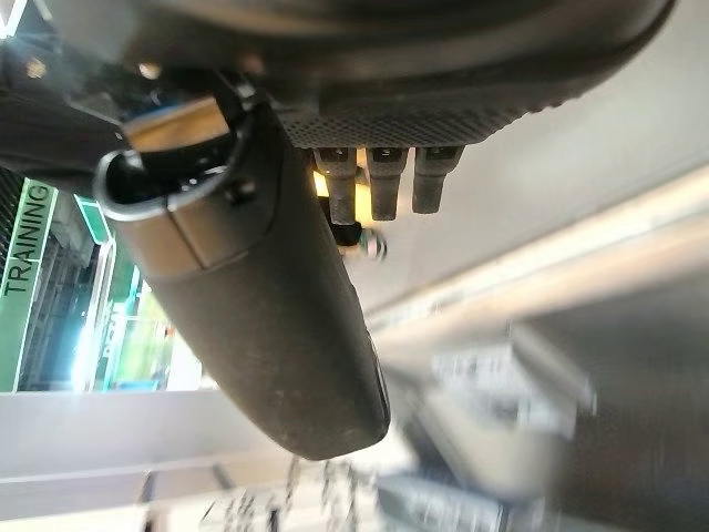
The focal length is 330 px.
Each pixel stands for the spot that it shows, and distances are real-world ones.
the point at x=338, y=295 to the point at x=349, y=397 straight line: 2.7 centimeters
farther from camera (the point at x=646, y=68 vs the point at x=346, y=131): The point at x=646, y=68
depth margin the point at x=338, y=295 over the point at x=285, y=53: 2.2 centimeters
the point at x=212, y=371 observed depth: 7.0 centimeters
greater camera distance (the point at x=349, y=397, the point at x=666, y=348): The point at x=666, y=348
measured distance the point at x=666, y=348 to the point at x=285, y=53: 27.3 centimeters
